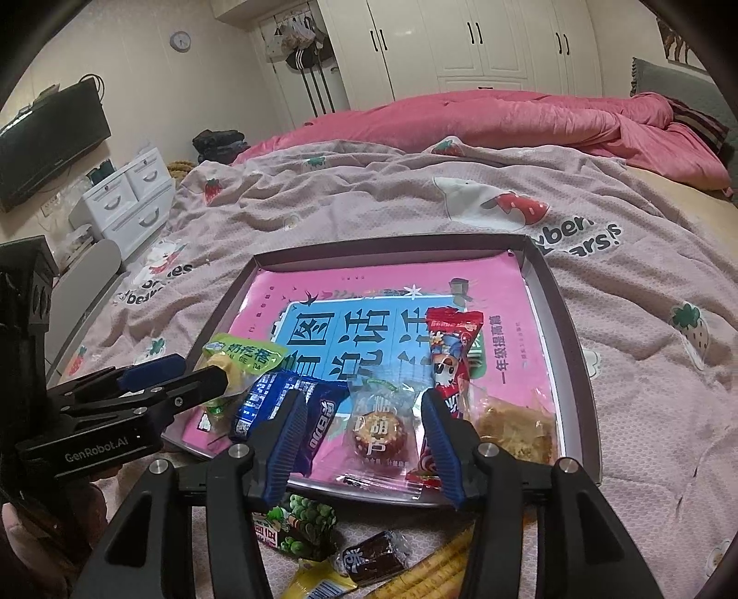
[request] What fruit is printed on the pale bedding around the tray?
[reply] Strawberries
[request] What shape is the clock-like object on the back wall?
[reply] It is round.
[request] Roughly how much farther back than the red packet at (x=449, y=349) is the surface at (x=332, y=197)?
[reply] 232 millimeters
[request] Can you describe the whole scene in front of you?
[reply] You are looking at a bed in a bedroom, where a dark-rimmed tray holds several packaged snacks on top of a pink printed sheet, with more packets lying in front of it. Black gripper parts with blue pads are in the foreground. Behind the bed are white cupboards, and a wall-mounted screen and small white drawers are on the left.
